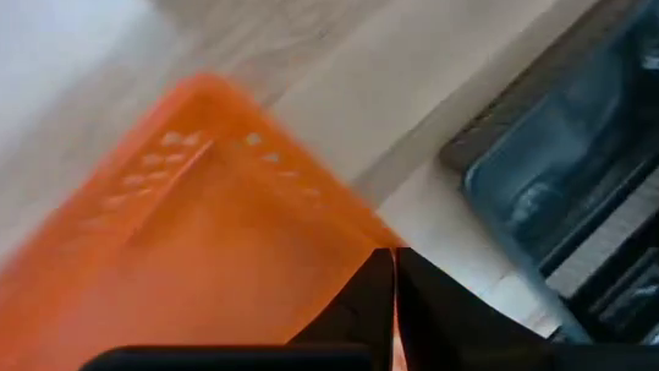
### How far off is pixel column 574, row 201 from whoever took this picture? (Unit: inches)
~7.3 in.

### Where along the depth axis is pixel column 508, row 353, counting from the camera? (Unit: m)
~0.042 m.

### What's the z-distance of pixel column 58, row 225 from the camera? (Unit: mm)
~137 mm.

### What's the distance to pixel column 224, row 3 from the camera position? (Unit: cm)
~13.6 cm.

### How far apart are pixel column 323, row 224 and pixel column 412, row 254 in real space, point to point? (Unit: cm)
~6.3 cm.

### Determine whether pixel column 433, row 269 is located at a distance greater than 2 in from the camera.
Yep.

